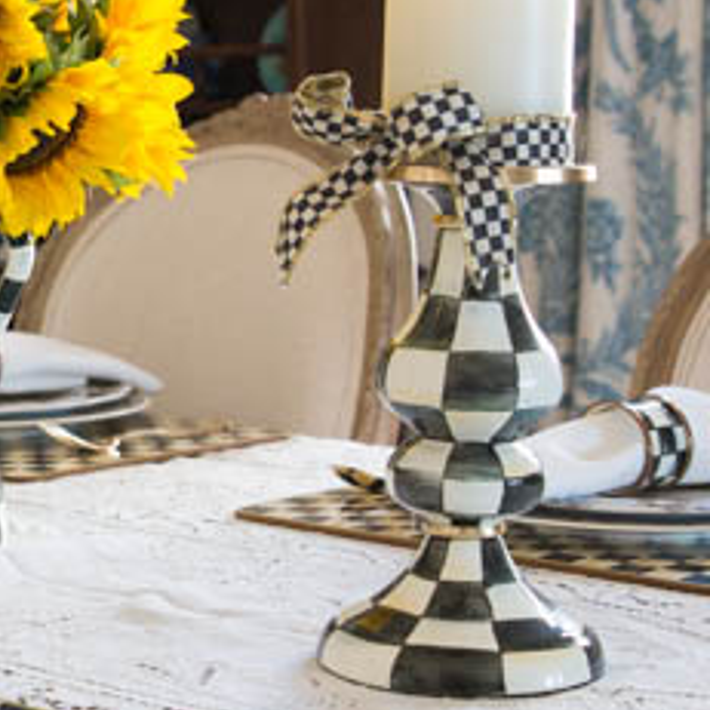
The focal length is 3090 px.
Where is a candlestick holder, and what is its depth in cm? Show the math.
Location: (465, 490)
Edges: (459, 693), (502, 170)
Apparent size = sqrt((502 - 459)^2 + (693 - 170)^2) = 525 px
Actual size: about 25.9 cm
Distance from the camera = focal length * actual size / apparent size = 3090 * 25.9 / 525 = 152.4 cm
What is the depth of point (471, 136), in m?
1.517
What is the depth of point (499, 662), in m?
1.493
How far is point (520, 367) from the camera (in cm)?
152.3
